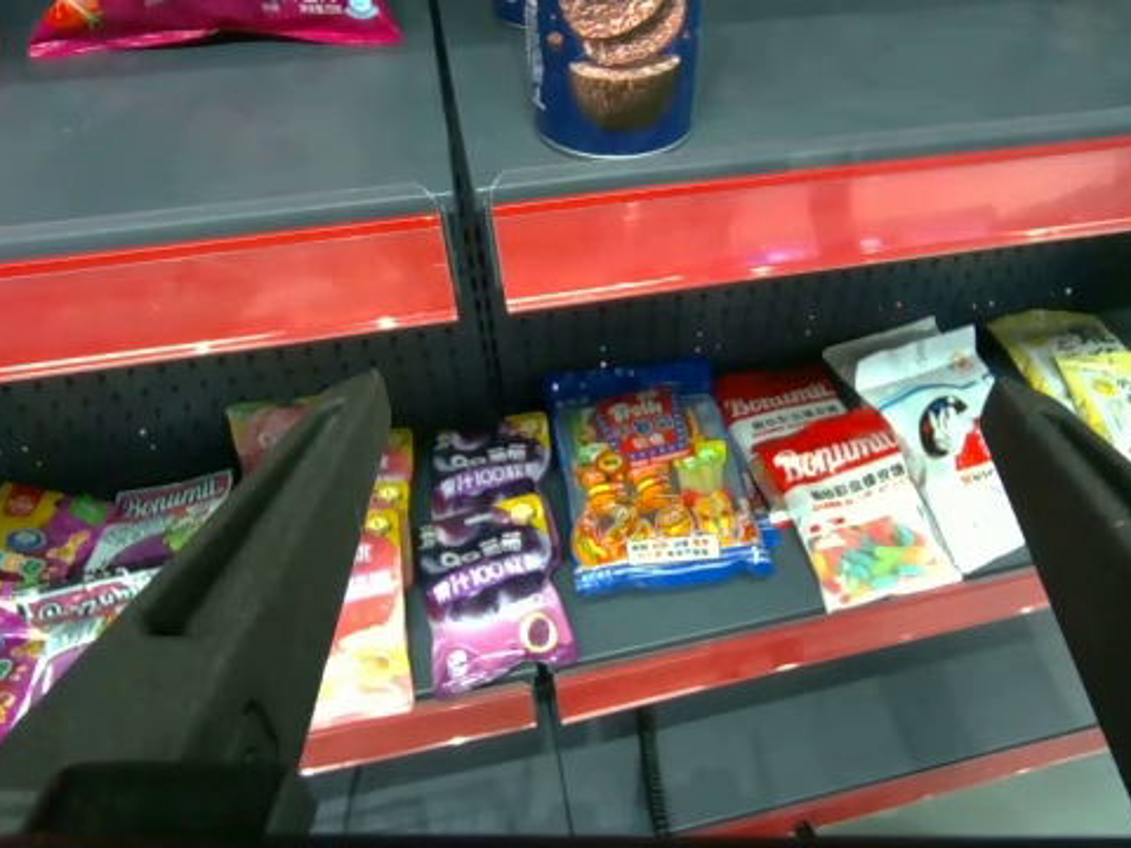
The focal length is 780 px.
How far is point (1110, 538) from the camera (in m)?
0.098
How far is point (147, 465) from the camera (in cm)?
77.0
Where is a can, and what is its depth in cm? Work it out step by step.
Pixel: (611, 45)
Edges: (531, 78), (693, 78)
Size in pixels = 693 - 531 = 162 px
Actual size ≈ 6.2 cm
Depth = focal length · actual size / size in pixels = 780 · 6.2 / 162 = 29.9 cm
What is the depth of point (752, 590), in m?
0.653
